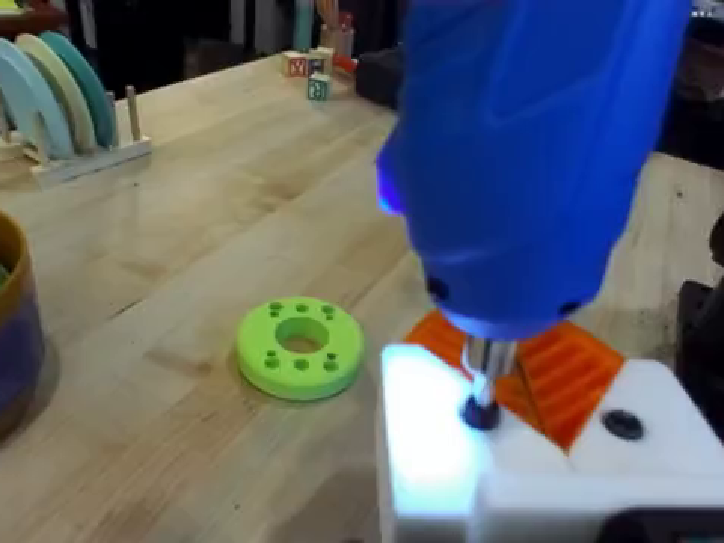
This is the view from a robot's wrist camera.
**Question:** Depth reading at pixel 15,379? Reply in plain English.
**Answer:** It's roughly 289 millimeters from the lens.

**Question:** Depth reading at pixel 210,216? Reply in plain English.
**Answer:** It's roughly 527 millimeters from the lens.

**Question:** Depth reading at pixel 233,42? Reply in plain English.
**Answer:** It's roughly 2851 millimeters from the lens.

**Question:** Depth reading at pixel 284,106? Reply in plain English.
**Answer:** It's roughly 796 millimeters from the lens.

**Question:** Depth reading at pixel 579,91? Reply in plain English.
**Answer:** It's roughly 80 millimeters from the lens.

